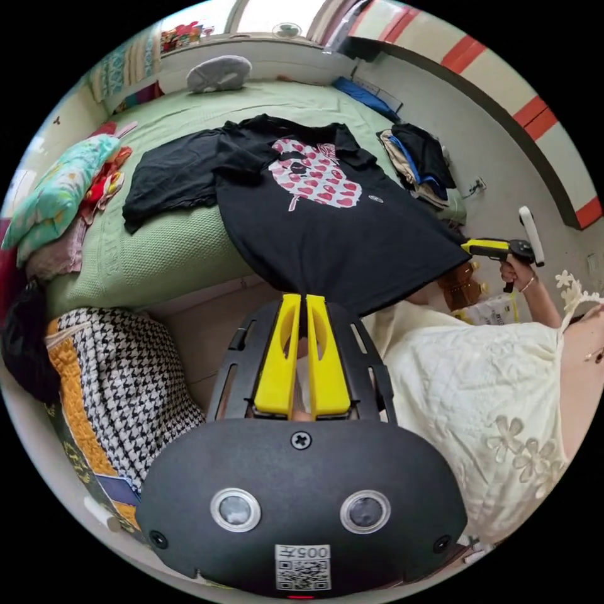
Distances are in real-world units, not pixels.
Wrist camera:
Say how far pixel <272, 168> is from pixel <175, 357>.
~83.9 cm
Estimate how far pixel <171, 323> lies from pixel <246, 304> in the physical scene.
~41.1 cm
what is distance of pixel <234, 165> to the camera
~37.3 cm
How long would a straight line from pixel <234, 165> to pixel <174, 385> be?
~78.4 cm
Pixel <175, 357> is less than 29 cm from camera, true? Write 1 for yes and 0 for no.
0
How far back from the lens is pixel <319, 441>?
~4.7 cm
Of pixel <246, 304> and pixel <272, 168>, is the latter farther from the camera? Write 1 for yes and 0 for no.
0
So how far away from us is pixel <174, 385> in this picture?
~54.2 cm
